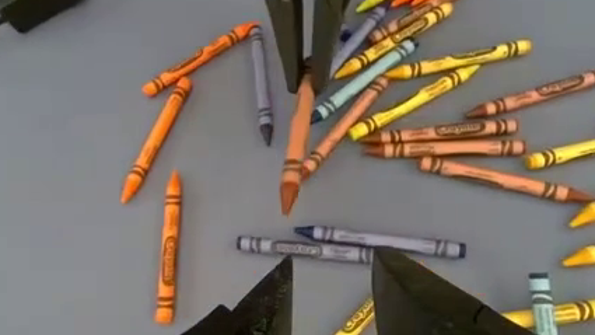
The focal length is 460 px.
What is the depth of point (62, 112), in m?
0.315
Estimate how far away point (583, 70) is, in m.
0.273
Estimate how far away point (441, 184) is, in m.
0.259
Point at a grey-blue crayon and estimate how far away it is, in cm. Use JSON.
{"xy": [538, 279], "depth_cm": 21.7}
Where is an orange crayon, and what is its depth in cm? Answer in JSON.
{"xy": [224, 41], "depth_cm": 31.1}
